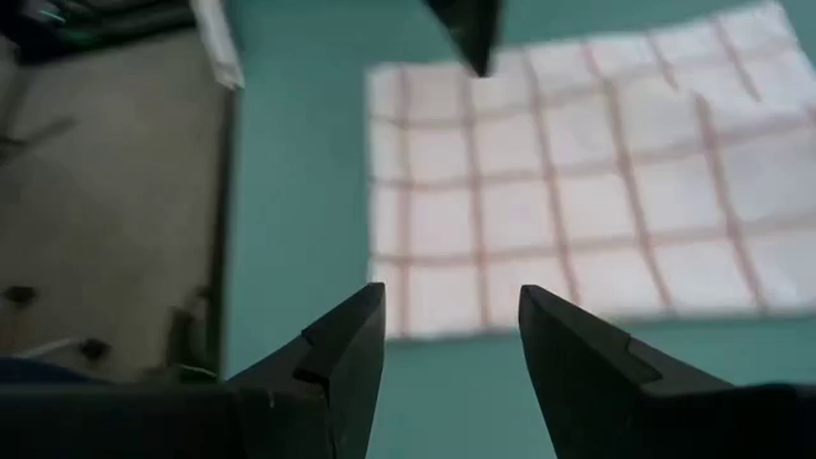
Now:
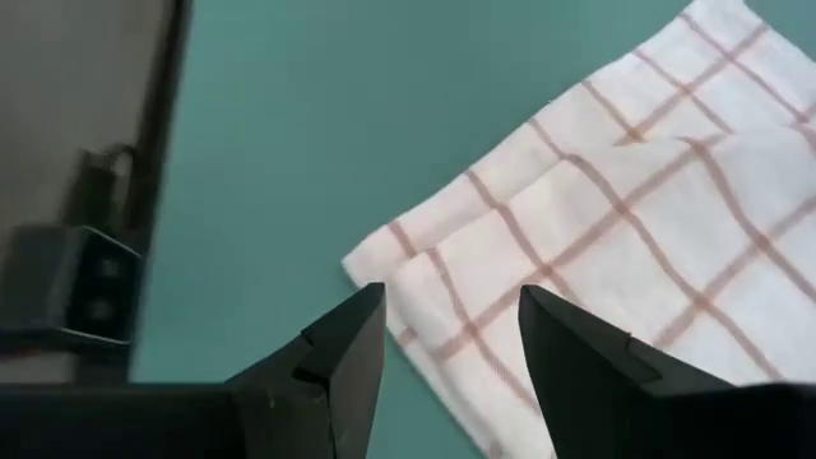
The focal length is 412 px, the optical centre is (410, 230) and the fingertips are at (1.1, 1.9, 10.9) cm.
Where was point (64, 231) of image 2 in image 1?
[165, 369]
